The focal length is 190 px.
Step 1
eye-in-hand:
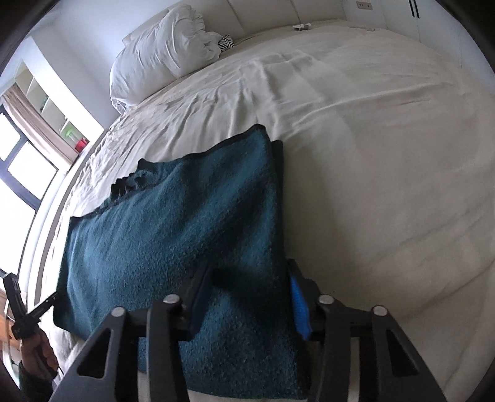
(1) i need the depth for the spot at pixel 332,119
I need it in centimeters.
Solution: Estimated at 19.8 cm.
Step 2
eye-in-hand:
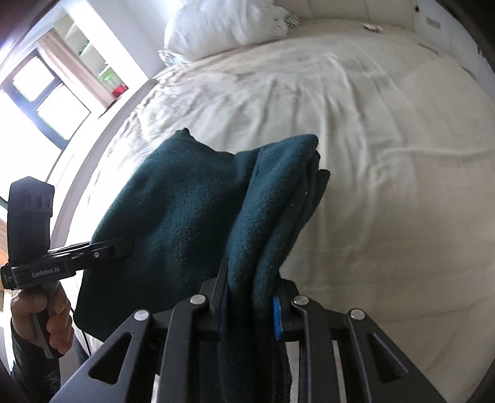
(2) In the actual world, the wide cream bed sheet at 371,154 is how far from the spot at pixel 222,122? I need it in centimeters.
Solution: roughly 32.2 cm
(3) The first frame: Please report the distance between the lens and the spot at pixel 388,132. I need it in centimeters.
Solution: About 15.5 cm from the camera.
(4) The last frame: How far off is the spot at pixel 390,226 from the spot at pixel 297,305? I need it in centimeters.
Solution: It's about 19.8 cm.
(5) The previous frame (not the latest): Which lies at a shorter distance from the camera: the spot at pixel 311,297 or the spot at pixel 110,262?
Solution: That's the spot at pixel 311,297.
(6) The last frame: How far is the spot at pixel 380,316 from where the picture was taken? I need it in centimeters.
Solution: About 15.2 cm from the camera.
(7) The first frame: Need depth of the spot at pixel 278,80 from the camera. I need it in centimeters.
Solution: Somewhere near 31.8 cm.
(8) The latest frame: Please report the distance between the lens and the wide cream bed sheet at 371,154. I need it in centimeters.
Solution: Estimated at 24.4 cm.
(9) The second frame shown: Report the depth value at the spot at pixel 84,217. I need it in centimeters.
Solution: About 48.9 cm.
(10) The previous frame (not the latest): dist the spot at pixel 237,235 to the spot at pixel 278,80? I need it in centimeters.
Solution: Somewhere around 34.9 cm.
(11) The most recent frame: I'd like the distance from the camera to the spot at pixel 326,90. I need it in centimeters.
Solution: That's 35.2 cm.
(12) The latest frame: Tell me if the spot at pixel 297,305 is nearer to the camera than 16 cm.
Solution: yep
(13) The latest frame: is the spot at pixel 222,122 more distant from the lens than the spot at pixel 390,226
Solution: yep
